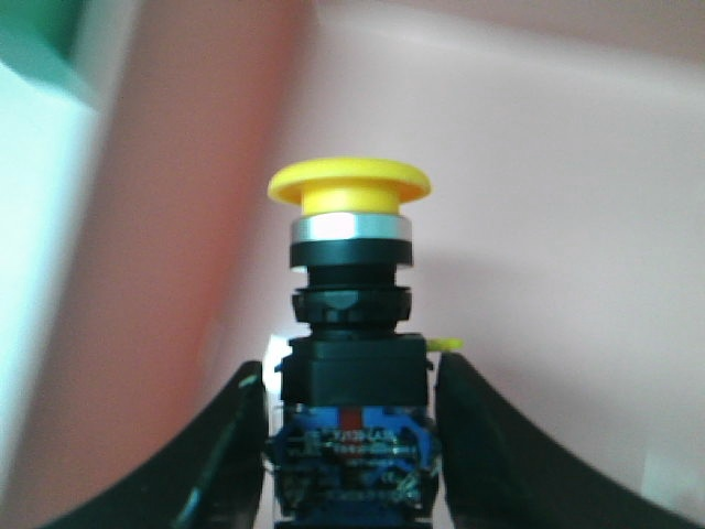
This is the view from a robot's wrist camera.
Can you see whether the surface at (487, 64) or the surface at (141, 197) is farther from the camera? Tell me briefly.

That would be the surface at (487, 64).

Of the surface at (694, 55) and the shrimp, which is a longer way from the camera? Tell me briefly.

I'd need a view that shows the shrimp, and this one doesn't.

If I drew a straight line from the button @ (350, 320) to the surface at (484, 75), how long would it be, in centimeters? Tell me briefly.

That's roughly 18.6 centimetres.

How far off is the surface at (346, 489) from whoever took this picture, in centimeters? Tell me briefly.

It's 9.6 centimetres away.

